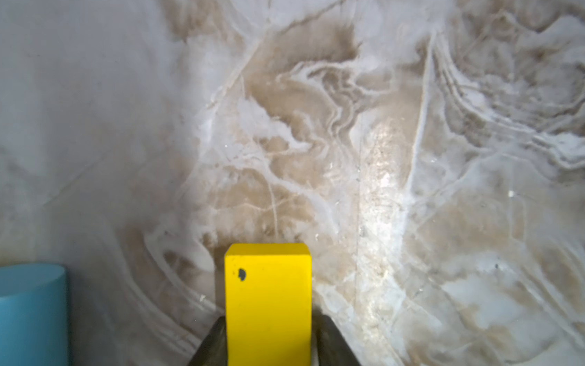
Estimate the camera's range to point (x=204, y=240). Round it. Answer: About 9 centimeters.
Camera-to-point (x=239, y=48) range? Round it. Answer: About 9 centimeters.
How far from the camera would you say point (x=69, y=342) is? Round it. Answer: About 9 centimeters.
